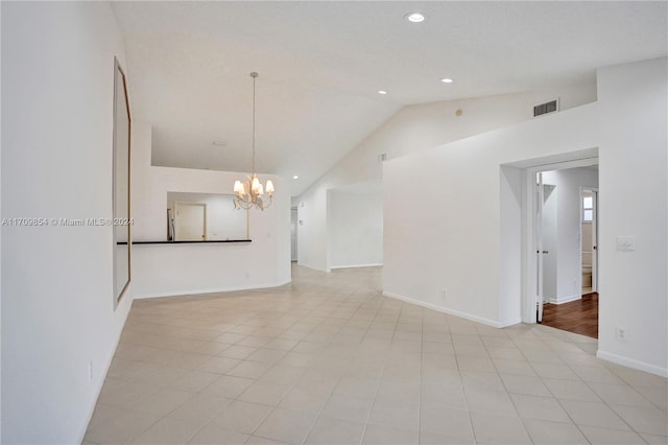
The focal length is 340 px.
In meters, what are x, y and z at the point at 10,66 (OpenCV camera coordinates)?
(-1.14, -0.55, 1.20)

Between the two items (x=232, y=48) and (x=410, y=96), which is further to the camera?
(x=410, y=96)

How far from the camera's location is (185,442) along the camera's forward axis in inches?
79.9

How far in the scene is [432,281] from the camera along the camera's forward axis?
5.34 m

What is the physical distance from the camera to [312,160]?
8.56 meters

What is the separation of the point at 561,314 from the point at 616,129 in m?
2.90

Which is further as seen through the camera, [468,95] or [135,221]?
[135,221]

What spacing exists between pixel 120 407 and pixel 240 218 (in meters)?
5.06

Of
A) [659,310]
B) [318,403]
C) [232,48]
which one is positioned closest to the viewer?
[318,403]

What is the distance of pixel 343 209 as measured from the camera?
33.9 feet

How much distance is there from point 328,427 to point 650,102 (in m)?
3.87

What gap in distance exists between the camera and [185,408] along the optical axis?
240 cm

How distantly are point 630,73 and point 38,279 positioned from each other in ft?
15.4

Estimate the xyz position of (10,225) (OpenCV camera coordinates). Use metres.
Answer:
(-1.15, 0.01, 1.21)

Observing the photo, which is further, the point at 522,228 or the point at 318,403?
the point at 522,228

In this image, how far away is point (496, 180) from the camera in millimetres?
4434

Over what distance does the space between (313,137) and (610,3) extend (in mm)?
5555

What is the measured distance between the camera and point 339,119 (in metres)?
6.76

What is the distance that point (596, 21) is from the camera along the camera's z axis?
103 inches

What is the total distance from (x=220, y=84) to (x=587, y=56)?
463cm

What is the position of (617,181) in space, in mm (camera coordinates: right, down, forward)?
(2727, -397, 3277)

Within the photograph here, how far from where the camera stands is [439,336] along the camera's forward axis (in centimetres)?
402

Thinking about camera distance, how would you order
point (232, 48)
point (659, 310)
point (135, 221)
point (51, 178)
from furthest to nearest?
point (135, 221)
point (232, 48)
point (659, 310)
point (51, 178)
